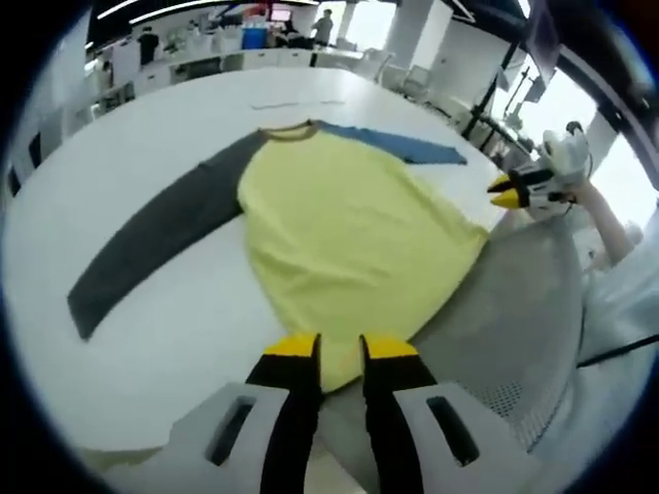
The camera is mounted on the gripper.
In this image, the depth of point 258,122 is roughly 416 millimeters.
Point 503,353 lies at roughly 216 millimeters from the camera.
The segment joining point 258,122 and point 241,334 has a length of 435 millimeters.
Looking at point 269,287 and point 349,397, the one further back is point 269,287.
